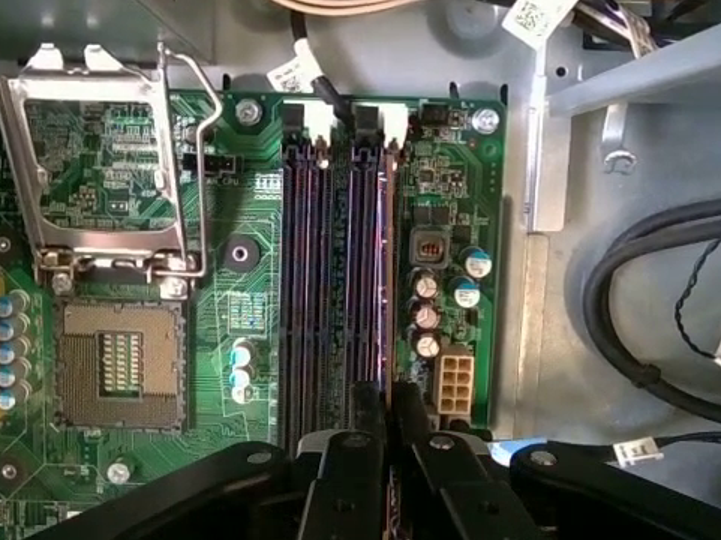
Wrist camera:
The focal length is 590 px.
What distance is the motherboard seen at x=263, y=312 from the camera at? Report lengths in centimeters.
Around 18.6 centimeters.
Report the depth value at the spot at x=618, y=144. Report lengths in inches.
Somewhere near 6.9 inches.
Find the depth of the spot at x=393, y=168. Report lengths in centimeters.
It's 17.1 centimeters away.
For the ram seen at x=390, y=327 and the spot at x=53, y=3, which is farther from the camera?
I'd go with the ram seen at x=390, y=327.
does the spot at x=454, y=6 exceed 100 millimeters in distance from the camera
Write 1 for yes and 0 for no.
1
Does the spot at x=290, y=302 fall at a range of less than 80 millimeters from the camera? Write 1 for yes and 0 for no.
0
